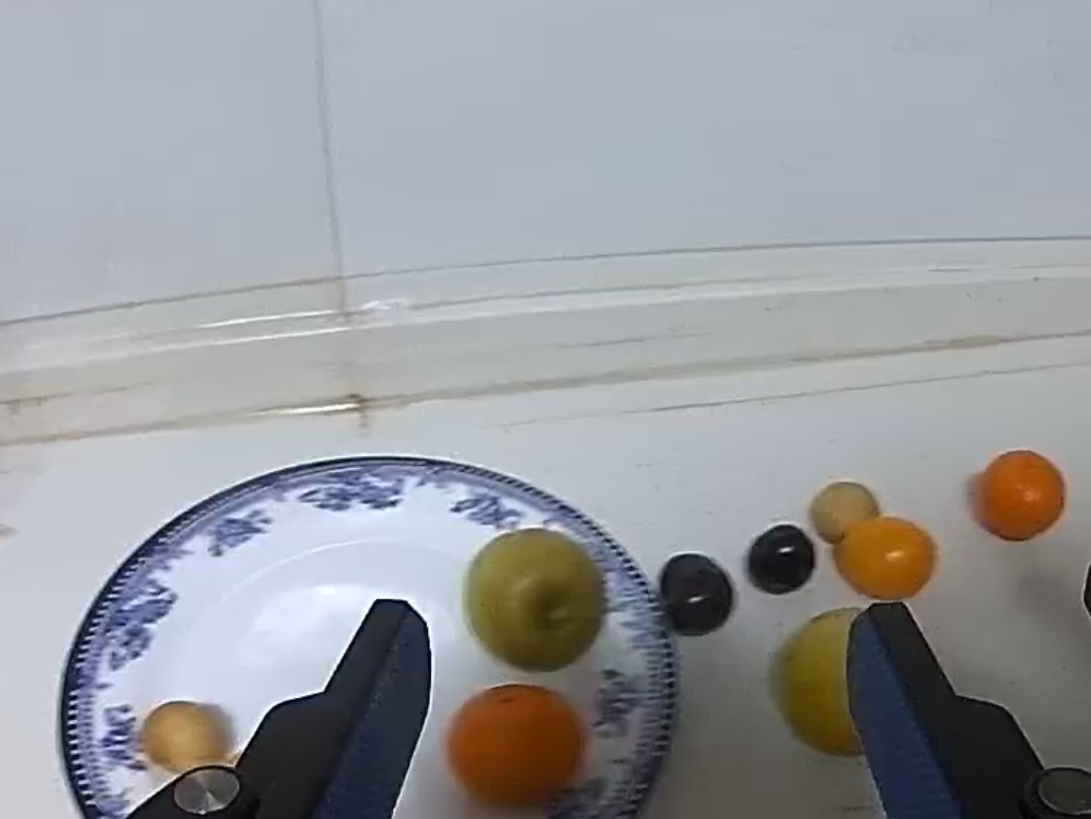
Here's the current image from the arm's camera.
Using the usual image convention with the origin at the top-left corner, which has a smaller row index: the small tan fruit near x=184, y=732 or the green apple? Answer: The green apple
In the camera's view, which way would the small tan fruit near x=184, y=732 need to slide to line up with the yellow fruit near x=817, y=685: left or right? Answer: Right
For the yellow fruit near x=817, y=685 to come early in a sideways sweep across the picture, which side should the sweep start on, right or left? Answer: Right
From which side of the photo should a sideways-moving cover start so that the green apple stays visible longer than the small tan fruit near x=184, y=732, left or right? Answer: Left
